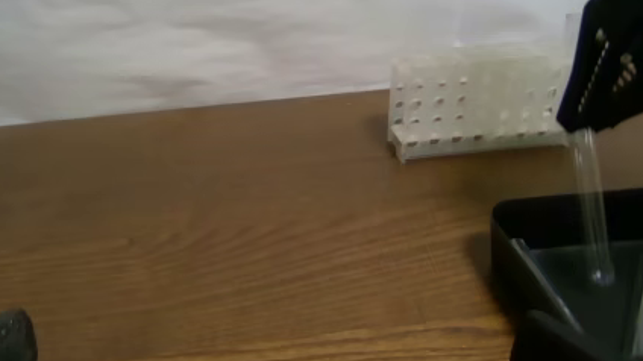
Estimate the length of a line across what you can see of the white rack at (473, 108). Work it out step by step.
Actual size ≈ 10.3 cm
Edge pixels: (473, 47), (484, 151)
Size in pixels = √((484 - 473)² + (151 - 47)²) = 105 px
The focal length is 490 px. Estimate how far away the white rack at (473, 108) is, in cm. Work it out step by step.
Distance from the camera = focal length · actual size / size in pixels = 490 · 10.3 / 105 = 48.1 cm
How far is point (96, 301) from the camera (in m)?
0.350
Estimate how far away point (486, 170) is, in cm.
46.5
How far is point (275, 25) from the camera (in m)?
0.594
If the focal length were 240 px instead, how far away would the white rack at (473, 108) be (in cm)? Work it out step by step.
Distance from the camera = focal length · actual size / size in pixels = 240 · 10.3 / 105 = 23.5 cm
